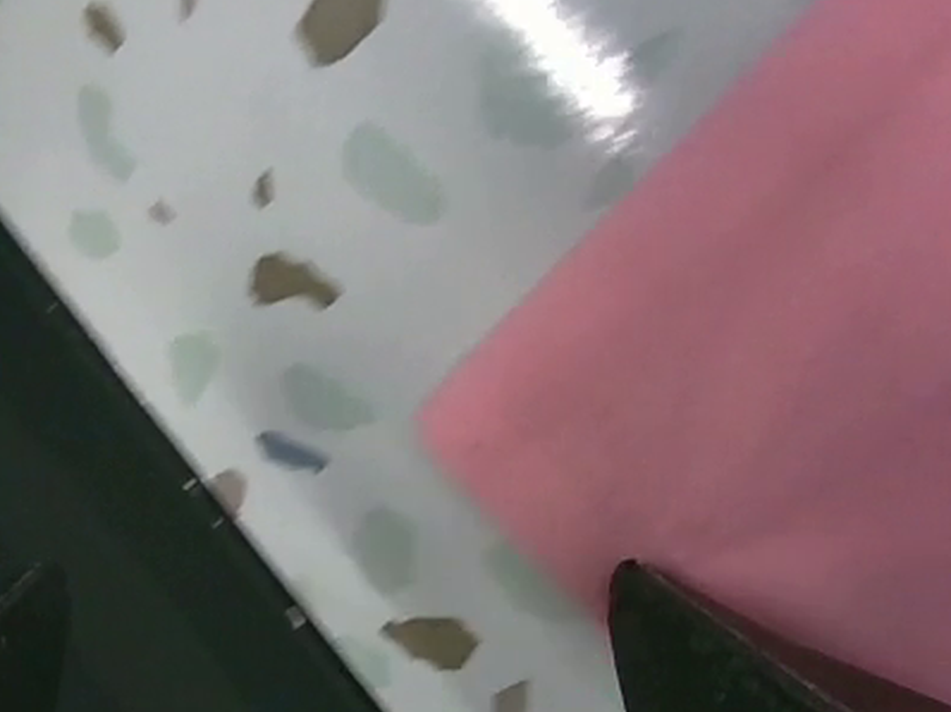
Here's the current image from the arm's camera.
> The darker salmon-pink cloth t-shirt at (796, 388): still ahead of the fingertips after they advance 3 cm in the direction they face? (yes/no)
No
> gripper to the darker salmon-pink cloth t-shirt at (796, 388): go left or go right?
Right
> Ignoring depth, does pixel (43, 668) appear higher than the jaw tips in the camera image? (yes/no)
No
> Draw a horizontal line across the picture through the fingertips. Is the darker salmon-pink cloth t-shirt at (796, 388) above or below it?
Above
